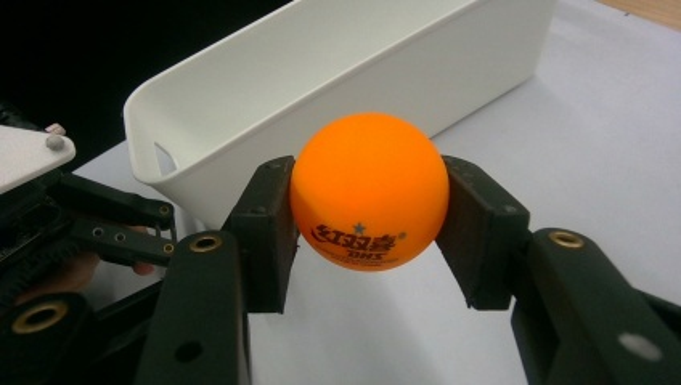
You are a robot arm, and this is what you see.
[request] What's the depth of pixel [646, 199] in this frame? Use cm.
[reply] 19.9 centimeters
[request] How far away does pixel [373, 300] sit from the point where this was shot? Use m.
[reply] 0.209 meters
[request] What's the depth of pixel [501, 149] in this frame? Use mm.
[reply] 244 millimeters
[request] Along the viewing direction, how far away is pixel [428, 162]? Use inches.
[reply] 3.5 inches
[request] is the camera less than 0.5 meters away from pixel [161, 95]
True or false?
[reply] True
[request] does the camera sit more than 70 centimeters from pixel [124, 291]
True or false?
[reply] False
